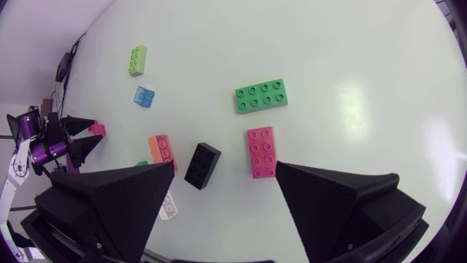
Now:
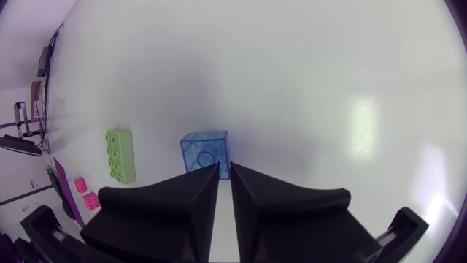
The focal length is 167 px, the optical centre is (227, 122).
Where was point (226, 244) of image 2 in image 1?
[191, 84]
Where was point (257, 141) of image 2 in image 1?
[201, 21]
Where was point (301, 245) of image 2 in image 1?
on the gripper
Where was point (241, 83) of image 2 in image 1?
[195, 8]
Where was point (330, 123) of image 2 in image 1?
[228, 6]
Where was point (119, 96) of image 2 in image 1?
[142, 37]
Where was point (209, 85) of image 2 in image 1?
[184, 13]
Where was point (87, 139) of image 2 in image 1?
[111, 77]
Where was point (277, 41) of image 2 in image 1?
out of view
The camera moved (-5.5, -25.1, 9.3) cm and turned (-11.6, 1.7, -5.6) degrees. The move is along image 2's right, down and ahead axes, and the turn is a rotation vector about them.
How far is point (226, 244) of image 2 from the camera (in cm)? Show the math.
In image 1: (191, 84)
Lens distortion: too large to triangulate
Estimated depth ≈ 14.6 cm
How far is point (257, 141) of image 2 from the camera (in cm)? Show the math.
In image 1: (201, 21)
Lens distortion: too large to triangulate
Estimated depth ≈ 12.3 cm
